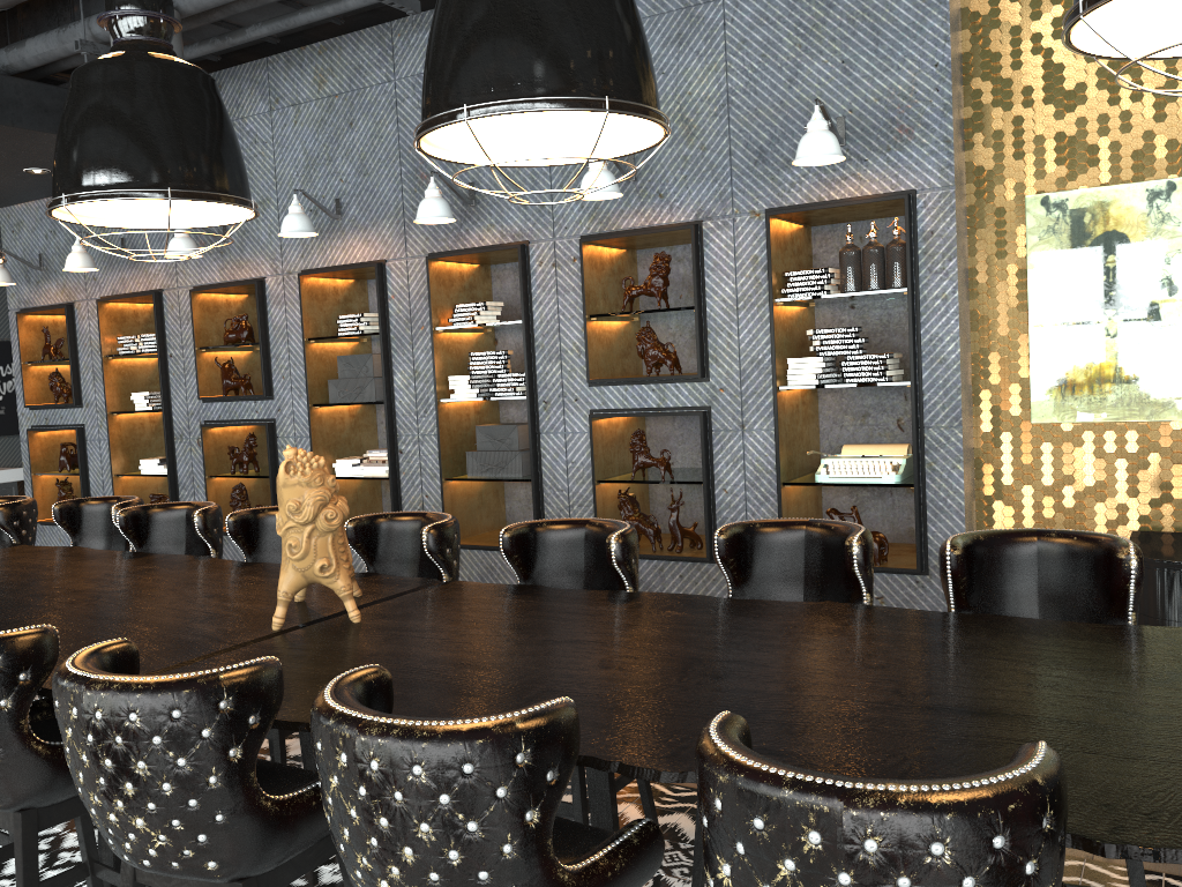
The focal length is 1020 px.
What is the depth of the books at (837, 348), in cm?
520.3
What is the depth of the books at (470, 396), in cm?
640.2
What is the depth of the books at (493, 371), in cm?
633.9
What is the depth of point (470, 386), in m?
6.40
